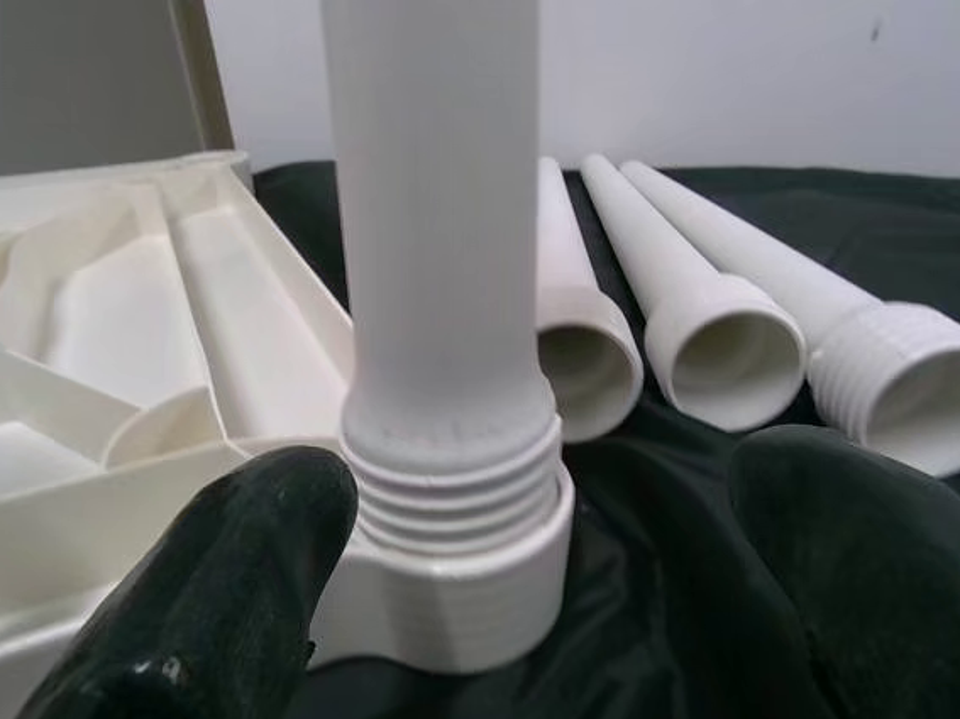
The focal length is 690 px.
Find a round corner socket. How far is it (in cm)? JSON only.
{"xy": [745, 376], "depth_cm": 26.5}
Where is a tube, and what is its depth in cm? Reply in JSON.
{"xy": [866, 373], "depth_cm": 21.8}
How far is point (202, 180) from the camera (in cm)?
48.2
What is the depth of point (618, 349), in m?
0.262
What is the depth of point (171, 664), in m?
0.056
